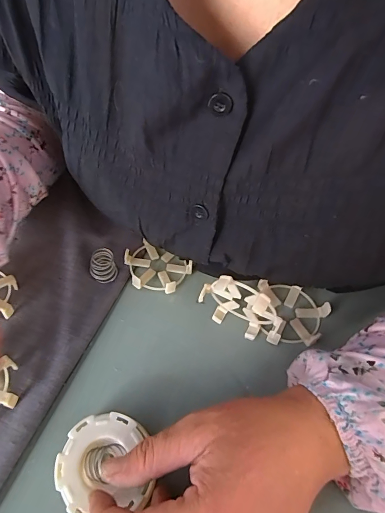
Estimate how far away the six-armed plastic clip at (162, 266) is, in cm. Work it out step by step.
Endpoints: (124, 252), (184, 280)
Real size ≈ 6.2 cm
Apparent size = sqrt((184 - 124)^2 + (280 - 252)^2) = 66 px
Focal length ≈ 340 px
Distance = focal length * real size / apparent size = 340 * 6.2 / 66 = 31.9 cm
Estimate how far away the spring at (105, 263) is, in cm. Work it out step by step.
Endpoints: (104, 247), (103, 283)
Real size ≈ 3.4 cm
Apparent size = sqrt((104 - 103)^2 + (283 - 247)^2) = 36 px
Distance = focal length * real size / apparent size = 340 * 3.4 / 36 = 32.1 cm
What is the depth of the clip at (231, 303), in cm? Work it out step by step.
Endpoints: (198, 301), (280, 301)
Real size ≈ 6.6 cm
Apparent size = 280 - 198 = 82 px
Distance = focal length * real size / apparent size = 340 * 6.6 / 82 = 27.4 cm
